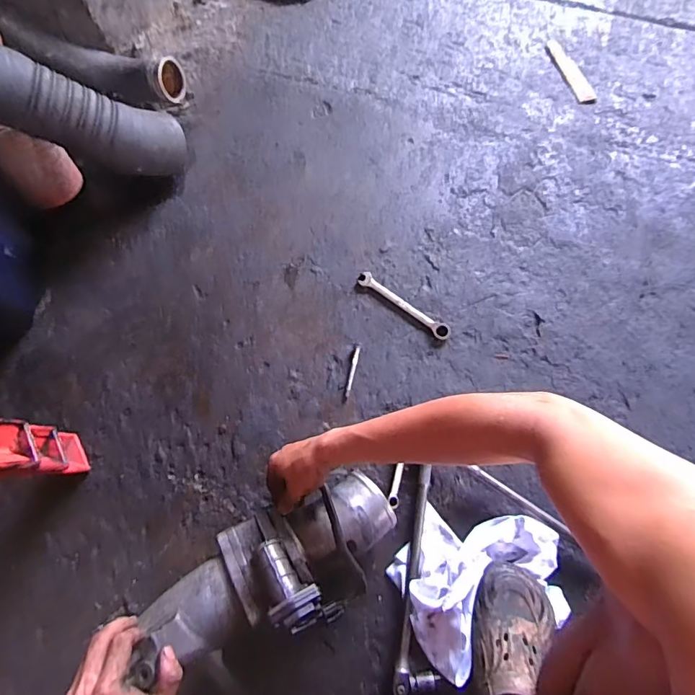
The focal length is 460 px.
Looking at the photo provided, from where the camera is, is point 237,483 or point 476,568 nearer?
point 476,568

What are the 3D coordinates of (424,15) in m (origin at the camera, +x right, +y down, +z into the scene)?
(0.159, -0.688, 0.956)

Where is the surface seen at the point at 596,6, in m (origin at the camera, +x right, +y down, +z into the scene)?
(0.529, -0.725, 0.979)

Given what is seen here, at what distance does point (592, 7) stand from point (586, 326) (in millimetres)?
744

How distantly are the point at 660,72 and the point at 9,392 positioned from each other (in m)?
1.302

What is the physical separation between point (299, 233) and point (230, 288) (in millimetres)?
151

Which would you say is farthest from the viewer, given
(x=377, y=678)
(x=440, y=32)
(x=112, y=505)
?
(x=440, y=32)

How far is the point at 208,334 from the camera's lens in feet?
2.453

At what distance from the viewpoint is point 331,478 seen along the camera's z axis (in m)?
0.684

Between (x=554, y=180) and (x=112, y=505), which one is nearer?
(x=112, y=505)

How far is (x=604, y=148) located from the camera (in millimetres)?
832

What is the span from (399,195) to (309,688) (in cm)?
75.7

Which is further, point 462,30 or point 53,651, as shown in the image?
point 462,30

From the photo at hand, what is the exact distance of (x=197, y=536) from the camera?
0.666 m

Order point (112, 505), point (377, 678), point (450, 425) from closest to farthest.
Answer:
point (450, 425) → point (377, 678) → point (112, 505)

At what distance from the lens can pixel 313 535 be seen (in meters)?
0.566

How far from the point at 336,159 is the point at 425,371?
0.417 meters

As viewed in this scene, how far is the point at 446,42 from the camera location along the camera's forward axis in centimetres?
92.3

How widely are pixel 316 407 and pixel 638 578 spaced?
49.7cm

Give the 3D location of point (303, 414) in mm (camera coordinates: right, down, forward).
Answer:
(-68, 104, 708)

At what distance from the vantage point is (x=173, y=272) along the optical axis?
0.771 m

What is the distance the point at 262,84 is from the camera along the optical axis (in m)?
0.883

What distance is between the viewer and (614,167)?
81.5cm
